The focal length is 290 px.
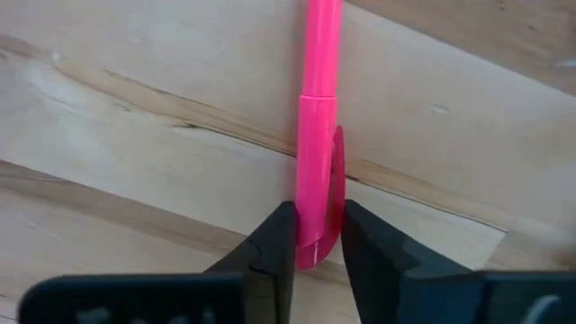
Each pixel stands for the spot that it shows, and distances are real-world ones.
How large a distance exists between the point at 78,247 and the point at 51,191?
0.025 metres

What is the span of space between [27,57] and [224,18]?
0.063 m

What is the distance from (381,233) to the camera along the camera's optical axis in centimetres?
7.7

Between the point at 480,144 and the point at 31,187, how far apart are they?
16.0cm

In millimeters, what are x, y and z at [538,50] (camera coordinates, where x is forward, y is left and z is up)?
(91, -77, 35)

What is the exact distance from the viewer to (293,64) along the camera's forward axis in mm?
92

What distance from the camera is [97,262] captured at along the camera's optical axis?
11.5 cm

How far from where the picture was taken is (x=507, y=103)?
0.096m

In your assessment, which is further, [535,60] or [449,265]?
[535,60]

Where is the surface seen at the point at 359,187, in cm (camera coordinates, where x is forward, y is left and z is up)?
(10.6, -2.4, -0.9)

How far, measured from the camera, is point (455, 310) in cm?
4.2

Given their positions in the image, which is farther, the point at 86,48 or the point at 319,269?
the point at 319,269

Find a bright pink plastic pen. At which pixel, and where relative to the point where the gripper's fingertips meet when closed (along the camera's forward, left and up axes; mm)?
(319, 117), offset (-19, 3, 33)

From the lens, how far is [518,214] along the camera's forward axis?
0.360 ft

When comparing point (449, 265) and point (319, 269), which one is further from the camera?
point (319, 269)

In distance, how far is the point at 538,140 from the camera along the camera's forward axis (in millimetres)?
101

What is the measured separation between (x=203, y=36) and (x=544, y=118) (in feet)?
0.378

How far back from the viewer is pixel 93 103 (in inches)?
3.74
